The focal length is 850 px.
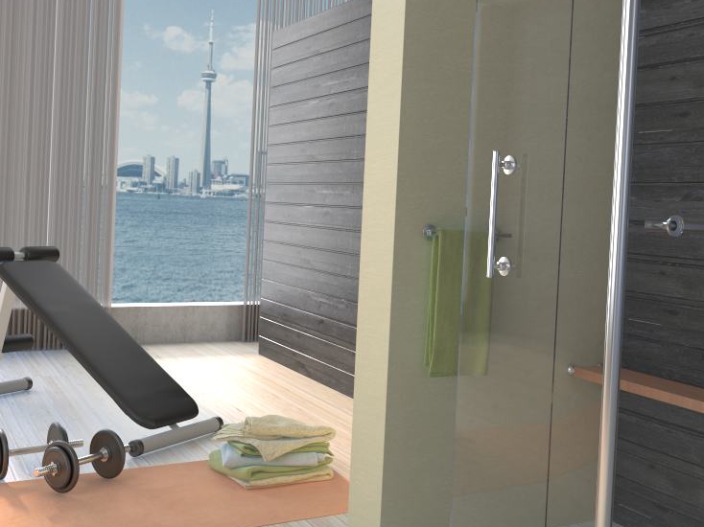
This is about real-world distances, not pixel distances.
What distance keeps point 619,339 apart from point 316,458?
1673 millimetres

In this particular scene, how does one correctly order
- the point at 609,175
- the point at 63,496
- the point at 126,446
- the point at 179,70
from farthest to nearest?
1. the point at 179,70
2. the point at 126,446
3. the point at 63,496
4. the point at 609,175

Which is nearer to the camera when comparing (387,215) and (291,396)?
(387,215)

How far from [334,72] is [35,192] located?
6.89 ft

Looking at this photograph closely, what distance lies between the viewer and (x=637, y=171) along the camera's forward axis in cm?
169

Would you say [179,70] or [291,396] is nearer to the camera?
[291,396]

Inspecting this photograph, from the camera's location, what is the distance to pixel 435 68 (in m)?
2.44

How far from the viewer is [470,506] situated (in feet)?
6.97

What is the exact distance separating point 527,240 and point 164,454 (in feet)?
6.75

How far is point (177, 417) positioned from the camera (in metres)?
3.60

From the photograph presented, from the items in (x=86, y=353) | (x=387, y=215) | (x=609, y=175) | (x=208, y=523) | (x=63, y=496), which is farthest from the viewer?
(x=86, y=353)

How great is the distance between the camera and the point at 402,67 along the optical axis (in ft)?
7.82

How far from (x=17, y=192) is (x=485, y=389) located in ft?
13.7

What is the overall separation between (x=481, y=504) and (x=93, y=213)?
4159mm

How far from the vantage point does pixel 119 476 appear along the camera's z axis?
10.4 ft

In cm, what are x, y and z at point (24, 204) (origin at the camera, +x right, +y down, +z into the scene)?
(-204, -37, 543)

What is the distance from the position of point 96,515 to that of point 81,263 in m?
3.11

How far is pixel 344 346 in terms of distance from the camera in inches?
182

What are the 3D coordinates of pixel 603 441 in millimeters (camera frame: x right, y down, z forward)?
(510, 360, 1714)

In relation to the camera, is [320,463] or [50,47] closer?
[320,463]

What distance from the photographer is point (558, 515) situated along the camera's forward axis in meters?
1.84

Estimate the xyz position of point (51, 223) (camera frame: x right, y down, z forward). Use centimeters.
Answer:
(-191, -26, 553)

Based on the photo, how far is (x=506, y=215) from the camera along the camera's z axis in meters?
2.00
